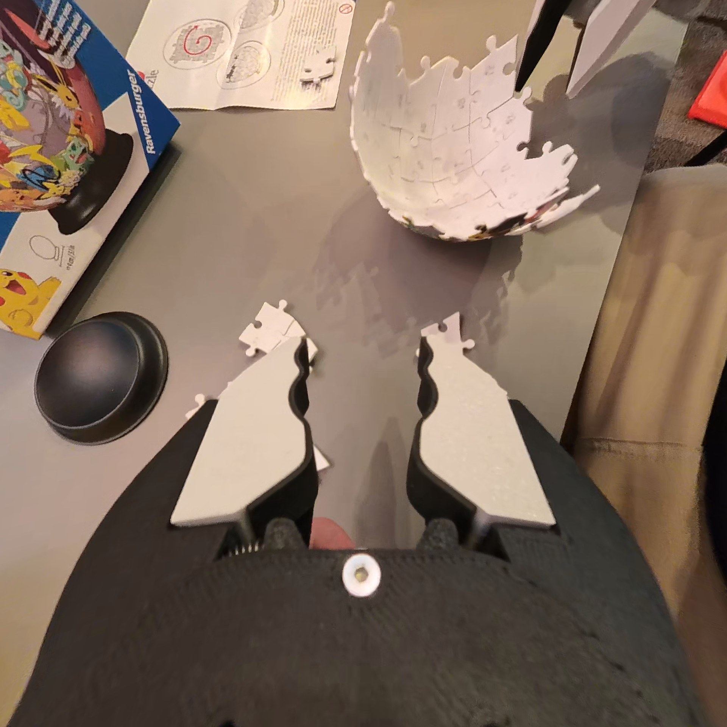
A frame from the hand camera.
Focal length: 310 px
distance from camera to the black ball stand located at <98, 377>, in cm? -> Roughly 19.3 cm from the viewpoint.
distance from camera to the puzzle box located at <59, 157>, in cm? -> Roughly 18.8 cm from the viewpoint.
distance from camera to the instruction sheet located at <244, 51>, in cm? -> Roughly 26.4 cm from the viewpoint.
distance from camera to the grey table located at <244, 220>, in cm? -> Roughly 22.6 cm from the viewpoint.
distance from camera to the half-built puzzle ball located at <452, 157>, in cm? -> Roughly 20.6 cm from the viewpoint.
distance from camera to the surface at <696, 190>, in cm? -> Roughly 19.9 cm from the viewpoint.
